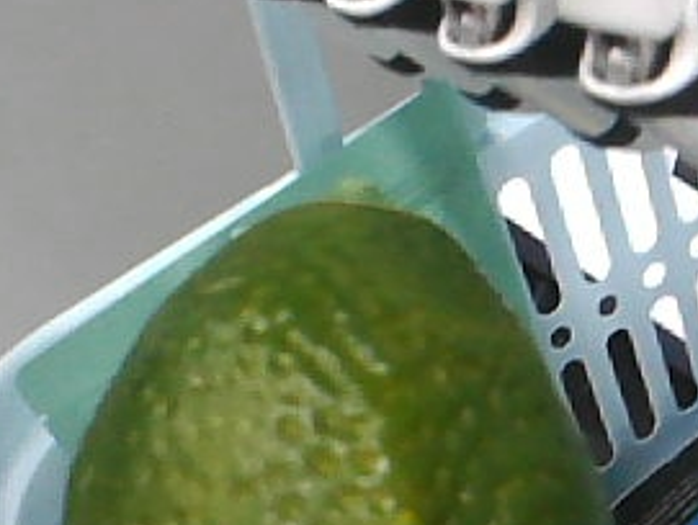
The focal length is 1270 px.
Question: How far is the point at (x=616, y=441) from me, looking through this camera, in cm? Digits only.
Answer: 44.7

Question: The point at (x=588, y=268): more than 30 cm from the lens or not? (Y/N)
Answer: Y

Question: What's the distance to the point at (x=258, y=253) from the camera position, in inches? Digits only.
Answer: 5.2

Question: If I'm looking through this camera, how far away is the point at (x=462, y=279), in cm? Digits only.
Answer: 12.9

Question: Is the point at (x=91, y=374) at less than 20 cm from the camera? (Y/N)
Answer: N

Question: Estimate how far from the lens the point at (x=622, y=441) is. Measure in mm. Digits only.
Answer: 447

